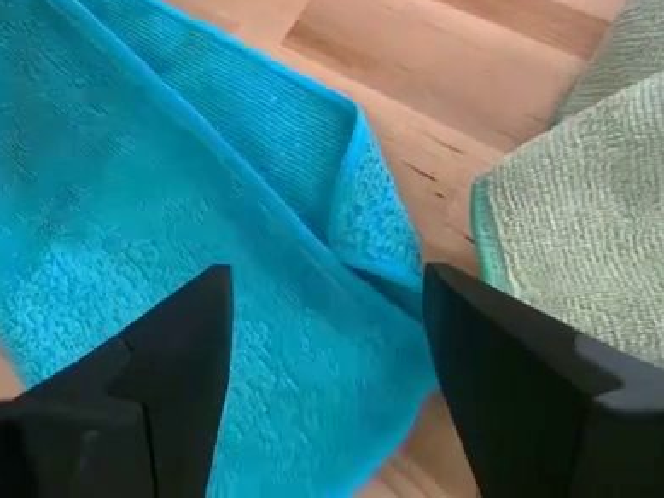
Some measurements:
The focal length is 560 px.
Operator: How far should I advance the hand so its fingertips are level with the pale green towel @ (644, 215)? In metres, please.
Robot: about 0.036 m
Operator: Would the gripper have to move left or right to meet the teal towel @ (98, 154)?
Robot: left
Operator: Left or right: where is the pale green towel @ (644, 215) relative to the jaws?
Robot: right
